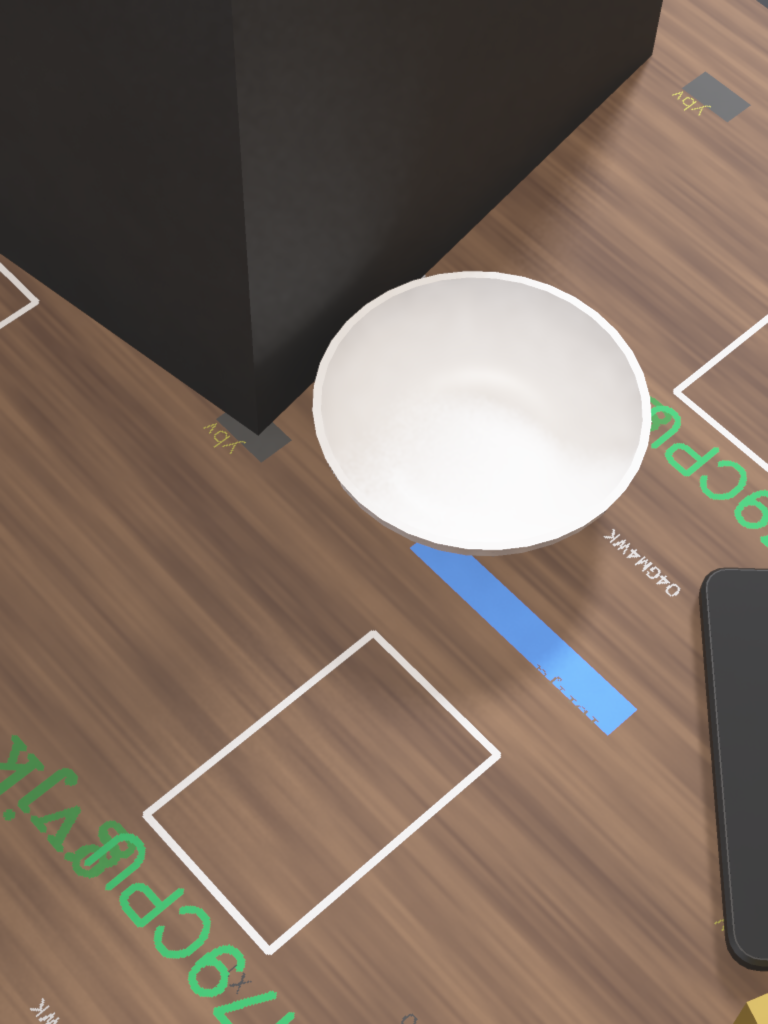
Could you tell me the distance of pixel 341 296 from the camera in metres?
0.686

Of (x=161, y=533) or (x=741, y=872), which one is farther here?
(x=161, y=533)

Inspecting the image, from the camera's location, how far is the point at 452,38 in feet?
2.095

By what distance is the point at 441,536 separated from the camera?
2.091ft

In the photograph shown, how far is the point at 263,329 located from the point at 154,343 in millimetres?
69

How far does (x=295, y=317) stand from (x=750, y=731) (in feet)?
0.706

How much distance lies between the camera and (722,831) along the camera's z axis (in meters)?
0.610

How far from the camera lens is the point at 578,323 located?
0.695 m

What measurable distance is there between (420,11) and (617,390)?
160 mm

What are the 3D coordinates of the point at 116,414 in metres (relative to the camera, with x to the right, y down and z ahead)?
(-0.101, -0.037, 0.701)

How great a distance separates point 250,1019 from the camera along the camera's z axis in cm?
58.1

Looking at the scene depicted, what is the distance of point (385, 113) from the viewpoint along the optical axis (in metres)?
0.630

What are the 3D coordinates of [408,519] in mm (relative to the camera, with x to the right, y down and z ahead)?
(9, 3, 667)

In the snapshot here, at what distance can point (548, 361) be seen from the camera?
0.704 m

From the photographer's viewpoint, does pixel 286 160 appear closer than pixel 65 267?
Yes

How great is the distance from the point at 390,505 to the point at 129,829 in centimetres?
14.9

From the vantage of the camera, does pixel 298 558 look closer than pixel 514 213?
Yes
